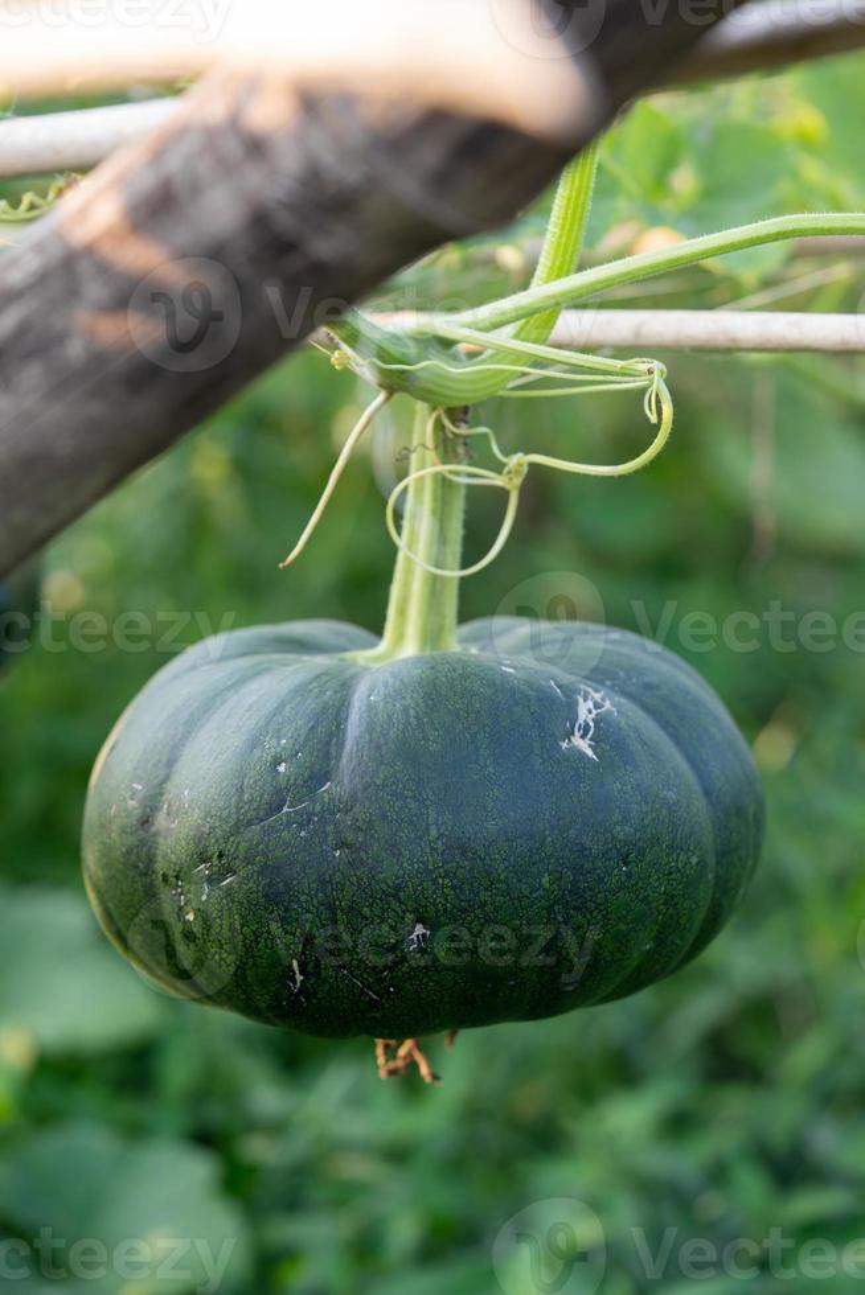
Question: open gripper how much for the pumpkin stem seen at (x=427, y=547), in centimeters?
Answer: 1.8 centimeters.

Question: Next: overall length of the pumpkin stem seen at (x=427, y=547). In centimeters, please.
Answer: 7.5 centimeters.

Question: Guess the length of the green pumpkin. In centimeters, please.
Answer: 19.3 centimeters.

